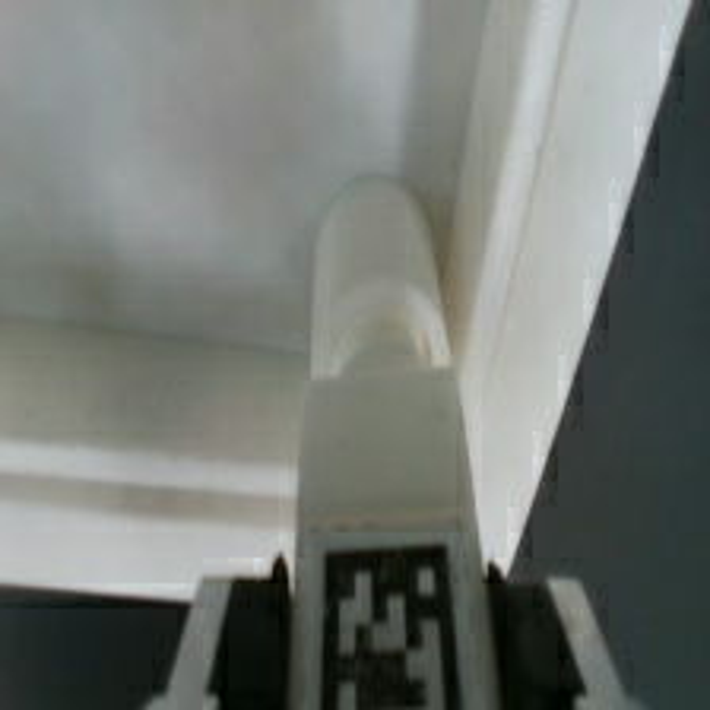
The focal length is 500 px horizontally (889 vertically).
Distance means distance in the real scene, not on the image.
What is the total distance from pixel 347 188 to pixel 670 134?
0.09 meters

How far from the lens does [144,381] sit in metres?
0.14

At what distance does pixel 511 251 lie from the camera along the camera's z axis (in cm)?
11.0

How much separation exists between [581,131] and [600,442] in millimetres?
91

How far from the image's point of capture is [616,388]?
164mm

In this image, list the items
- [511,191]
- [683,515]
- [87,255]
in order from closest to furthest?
[511,191] → [87,255] → [683,515]

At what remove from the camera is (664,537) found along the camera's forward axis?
194mm

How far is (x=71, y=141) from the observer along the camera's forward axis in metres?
0.12

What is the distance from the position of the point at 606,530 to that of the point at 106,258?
0.585 ft

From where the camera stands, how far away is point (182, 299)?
0.458 ft

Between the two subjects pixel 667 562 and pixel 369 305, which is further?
pixel 667 562

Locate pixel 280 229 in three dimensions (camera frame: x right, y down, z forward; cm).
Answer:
(-2.1, -1.8, 13.3)

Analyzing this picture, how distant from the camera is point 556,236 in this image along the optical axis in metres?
0.11

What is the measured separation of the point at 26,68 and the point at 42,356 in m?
0.04

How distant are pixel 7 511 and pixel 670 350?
19.3 cm

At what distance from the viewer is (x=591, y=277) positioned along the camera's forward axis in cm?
11.3

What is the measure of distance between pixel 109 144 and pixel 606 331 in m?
0.14

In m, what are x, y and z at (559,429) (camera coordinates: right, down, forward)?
(0.067, 0.015, 0.169)

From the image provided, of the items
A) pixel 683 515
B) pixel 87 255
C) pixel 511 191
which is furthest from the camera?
pixel 683 515

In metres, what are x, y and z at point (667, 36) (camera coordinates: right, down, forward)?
(0.058, -0.033, 0.095)

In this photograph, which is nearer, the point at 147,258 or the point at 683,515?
the point at 147,258

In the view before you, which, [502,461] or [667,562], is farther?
[667,562]

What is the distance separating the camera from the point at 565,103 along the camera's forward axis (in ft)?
0.32
